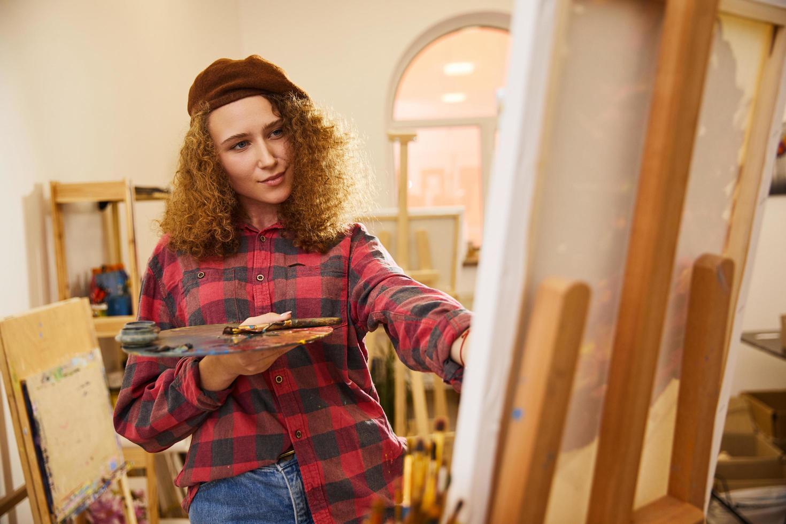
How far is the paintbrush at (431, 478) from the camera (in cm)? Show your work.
Edge pixels: (431, 451), (431, 515)
Actual size across the line of sight ≈ 6.1 cm
Size in the image = 515 - 451 = 64 px
Focal length ≈ 570 px
Depth = focal length · actual size / size in the image = 570 · 6.1 / 64 = 54.3 cm
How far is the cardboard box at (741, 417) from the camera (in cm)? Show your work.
Edge pixels: (739, 396), (739, 433)
Actual size across the line of sight ≈ 20.6 cm
Size in the image = 433 - 396 = 37 px
Depth = focal length · actual size / size in the image = 570 · 20.6 / 37 = 317.4 cm
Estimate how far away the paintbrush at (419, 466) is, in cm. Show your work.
Edge pixels: (421, 438), (418, 502)
Actual size across the line of sight ≈ 6.3 cm
Size in the image = √((421 - 418)² + (502 - 438)²) = 64 px
Depth = focal length · actual size / size in the image = 570 · 6.3 / 64 = 56.1 cm
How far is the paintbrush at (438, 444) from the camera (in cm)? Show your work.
Edge pixels: (440, 418), (437, 462)
Actual size across the line of sight ≈ 4.4 cm
Size in the image = √((440 - 437)² + (462 - 418)²) = 44 px
Depth = focal length · actual size / size in the image = 570 · 4.4 / 44 = 57.0 cm
